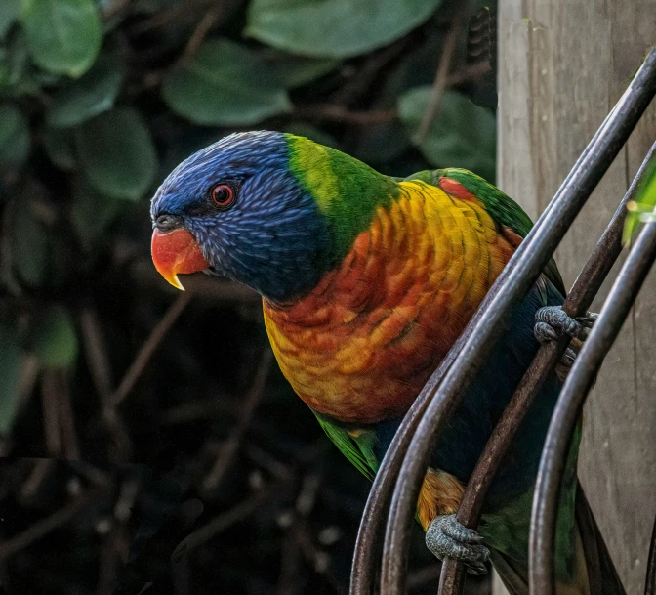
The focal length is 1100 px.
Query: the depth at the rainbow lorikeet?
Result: approximately 34.0 centimetres
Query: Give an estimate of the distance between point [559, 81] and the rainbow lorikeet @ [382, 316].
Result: approximately 10.7 centimetres
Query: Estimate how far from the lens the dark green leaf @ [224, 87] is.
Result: approximately 49.3 centimetres
